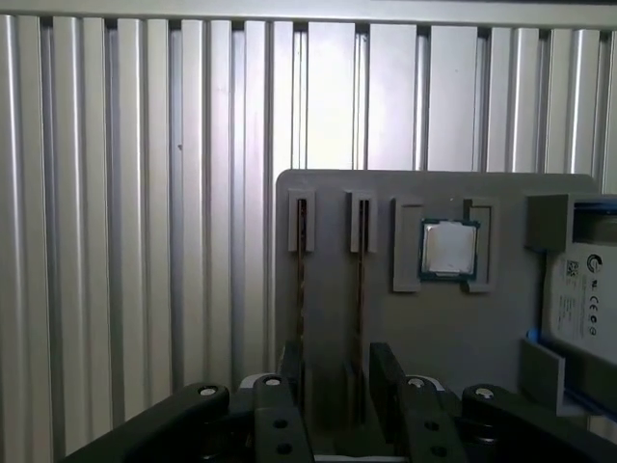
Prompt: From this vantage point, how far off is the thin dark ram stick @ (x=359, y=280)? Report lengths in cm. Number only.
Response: 24.0

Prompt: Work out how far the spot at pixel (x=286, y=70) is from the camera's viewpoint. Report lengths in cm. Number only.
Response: 24.1

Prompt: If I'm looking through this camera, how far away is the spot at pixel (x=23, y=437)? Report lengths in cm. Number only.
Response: 25.5

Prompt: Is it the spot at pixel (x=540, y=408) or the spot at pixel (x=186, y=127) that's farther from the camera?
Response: spot at pixel (x=186, y=127)

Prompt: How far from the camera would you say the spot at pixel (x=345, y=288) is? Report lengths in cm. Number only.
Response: 24.2

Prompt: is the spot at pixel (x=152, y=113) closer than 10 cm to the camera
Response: no

